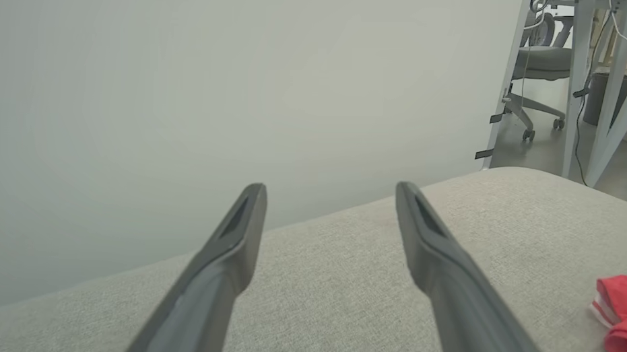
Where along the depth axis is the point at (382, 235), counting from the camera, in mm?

390 mm

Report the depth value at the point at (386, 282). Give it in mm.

311 mm

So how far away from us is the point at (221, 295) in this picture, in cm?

7.2 cm

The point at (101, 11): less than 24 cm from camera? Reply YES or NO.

NO

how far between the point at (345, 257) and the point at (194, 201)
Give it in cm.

31.6 cm

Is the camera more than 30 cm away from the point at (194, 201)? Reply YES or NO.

YES

